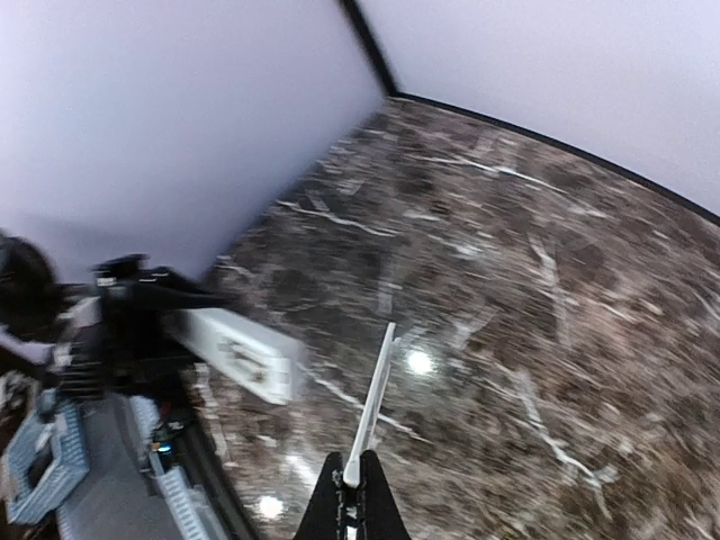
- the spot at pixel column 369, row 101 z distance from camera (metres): 0.822
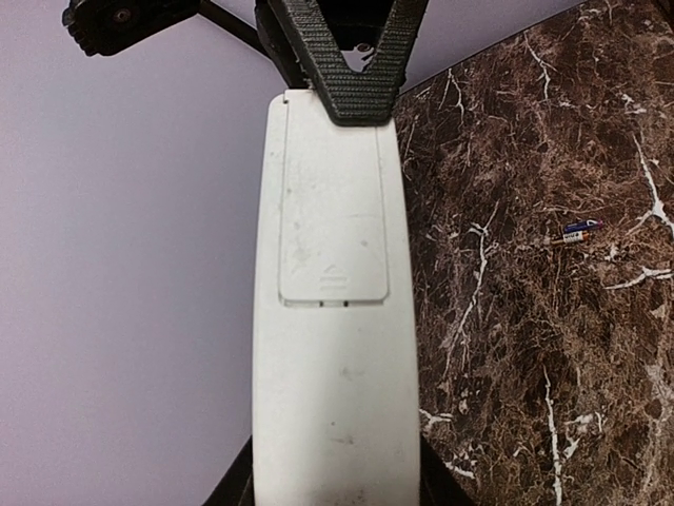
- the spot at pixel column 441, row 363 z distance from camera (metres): 0.397
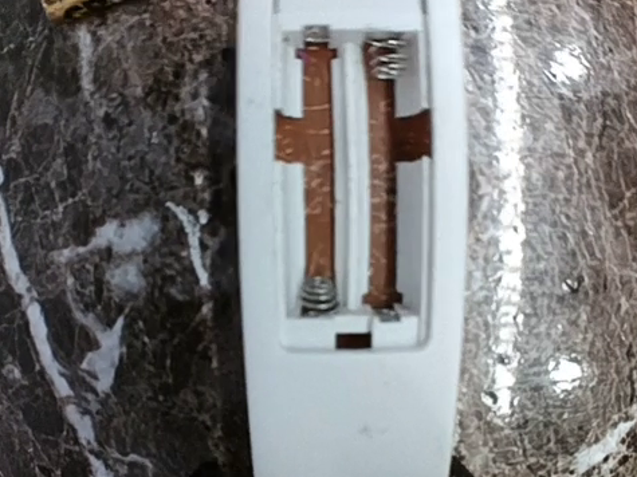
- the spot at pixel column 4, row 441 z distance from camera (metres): 0.098
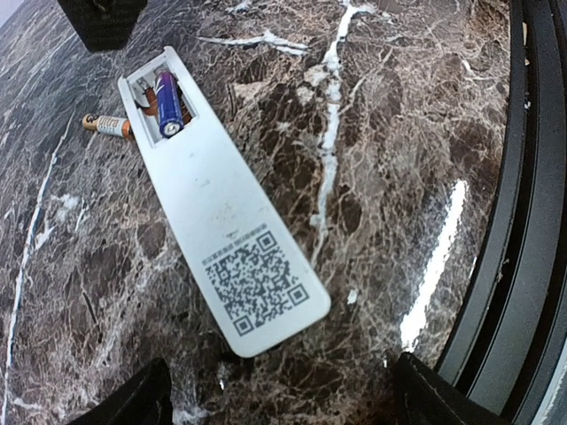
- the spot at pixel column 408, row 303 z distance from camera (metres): 0.102
